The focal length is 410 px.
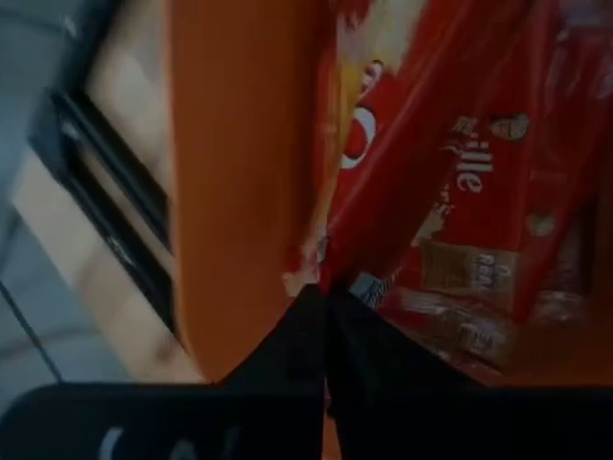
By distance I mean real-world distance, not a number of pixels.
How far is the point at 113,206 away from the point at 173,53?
0.795ft

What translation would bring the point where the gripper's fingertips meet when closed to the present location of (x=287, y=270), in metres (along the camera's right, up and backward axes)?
(-0.017, -0.003, -0.131)

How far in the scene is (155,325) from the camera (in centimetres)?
37.1

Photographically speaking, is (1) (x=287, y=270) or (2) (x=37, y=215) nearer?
(1) (x=287, y=270)

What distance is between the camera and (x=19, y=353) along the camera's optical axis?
2011mm

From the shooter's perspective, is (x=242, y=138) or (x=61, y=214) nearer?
(x=242, y=138)

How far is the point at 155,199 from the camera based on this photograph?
1.115 ft

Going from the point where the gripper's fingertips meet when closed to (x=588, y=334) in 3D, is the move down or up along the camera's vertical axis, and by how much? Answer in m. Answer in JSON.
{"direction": "down", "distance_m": 0.026}

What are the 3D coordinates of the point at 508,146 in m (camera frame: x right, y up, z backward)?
(0.082, 0.034, -0.171)

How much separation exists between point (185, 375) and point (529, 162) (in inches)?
12.56

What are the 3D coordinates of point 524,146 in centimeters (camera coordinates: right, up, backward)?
(8.7, 3.4, -17.0)

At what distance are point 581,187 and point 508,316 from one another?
6.4 centimetres

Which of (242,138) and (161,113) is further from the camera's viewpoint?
(161,113)

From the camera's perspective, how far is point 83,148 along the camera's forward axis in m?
0.380

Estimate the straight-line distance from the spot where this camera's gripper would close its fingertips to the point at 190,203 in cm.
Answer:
10.5

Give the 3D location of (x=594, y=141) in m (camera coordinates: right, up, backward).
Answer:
(0.112, 0.034, -0.164)

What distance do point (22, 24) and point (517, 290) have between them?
6.598 feet

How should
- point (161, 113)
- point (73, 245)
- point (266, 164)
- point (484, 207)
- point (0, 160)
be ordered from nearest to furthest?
point (484, 207)
point (266, 164)
point (161, 113)
point (73, 245)
point (0, 160)

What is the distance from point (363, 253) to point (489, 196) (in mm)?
92

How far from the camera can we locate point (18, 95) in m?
1.659

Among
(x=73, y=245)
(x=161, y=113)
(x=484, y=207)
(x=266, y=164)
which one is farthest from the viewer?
(x=73, y=245)

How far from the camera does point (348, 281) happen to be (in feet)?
0.361

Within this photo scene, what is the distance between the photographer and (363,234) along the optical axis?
0.112m

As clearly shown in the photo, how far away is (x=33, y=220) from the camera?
0.462 meters

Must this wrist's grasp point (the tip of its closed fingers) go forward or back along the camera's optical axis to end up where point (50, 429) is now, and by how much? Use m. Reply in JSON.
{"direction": "back", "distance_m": 0.077}

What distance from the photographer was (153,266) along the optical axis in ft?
1.168

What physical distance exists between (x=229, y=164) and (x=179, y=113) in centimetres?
3.4
